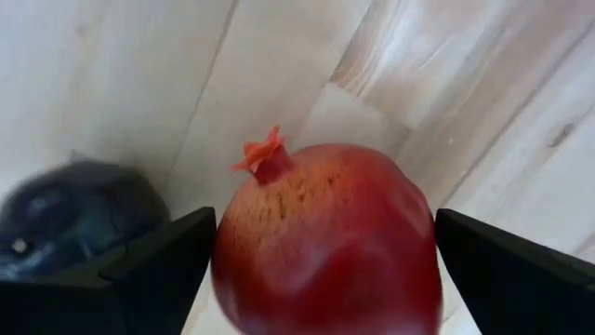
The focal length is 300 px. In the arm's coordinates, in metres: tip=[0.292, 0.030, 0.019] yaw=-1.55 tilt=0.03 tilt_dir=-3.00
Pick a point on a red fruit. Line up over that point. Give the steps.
Red fruit: at (324, 247)
Spot straight below the gripper: (328, 221)
Offset right in the image ≈ -0.004 m
Offset up in the image ≈ 0.011 m (as if seen from straight overhead; perspective puts the point's pixel below the landing spot)
Image right, in the arm's axes = (cos(yaw), sin(yaw)) = (cos(-1.55), sin(-1.55)) = (0.021, -1.000)
Image up, in the arm's axes = (-sin(yaw), cos(yaw)) = (1.000, 0.021)
Move = offset right * image right + offset up * image up = -0.004 * (0.021, -1.000) + 0.011 * (1.000, 0.021) = (0.011, 0.004) m
Target = tip + move = (0.292, 0.030) + (0.011, 0.004) = (0.303, 0.034) m
Length of the move = sqrt(0.011^2 + 0.004^2) = 0.012 m
Lined up before moving (within 0.02 m)? 0.012 < 0.02, so yes
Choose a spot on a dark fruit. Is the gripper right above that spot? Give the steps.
Dark fruit: at (75, 219)
Spot straight below the gripper: (328, 221)
Offset right in the image ≈ -0.085 m
Offset up in the image ≈ 0.005 m
Image right, in the arm's axes = (cos(yaw), sin(yaw)) = (cos(-1.55), sin(-1.55)) = (0.021, -1.000)
Image up, in the arm's axes = (-sin(yaw), cos(yaw)) = (1.000, 0.021)
Move = offset right * image right + offset up * image up = -0.085 * (0.021, -1.000) + 0.005 * (1.000, 0.021) = (0.003, 0.085) m
Target = tip + move = (0.292, 0.030) + (0.003, 0.085) = (0.295, 0.115) m
Length of the move = sqrt(0.003^2 + 0.085^2) = 0.085 m
Lined up (within 0.02 m)? 0.085 >= 0.02, so no
